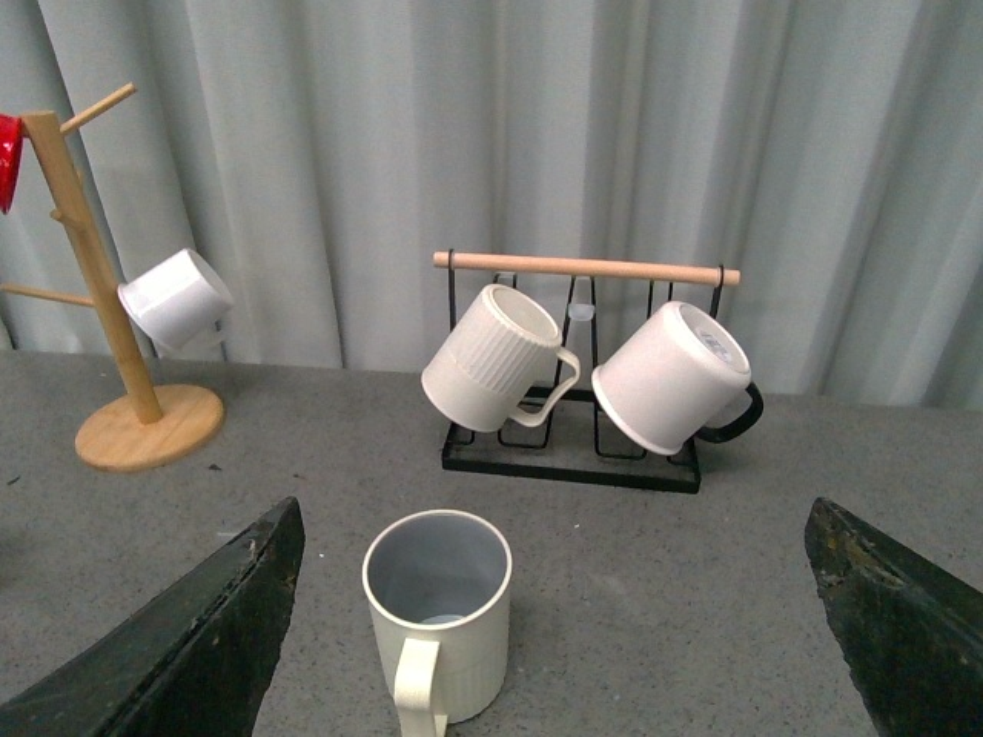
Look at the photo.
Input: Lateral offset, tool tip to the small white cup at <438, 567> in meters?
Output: 0.043 to the left
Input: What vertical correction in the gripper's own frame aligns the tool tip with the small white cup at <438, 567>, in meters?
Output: 0.231 down
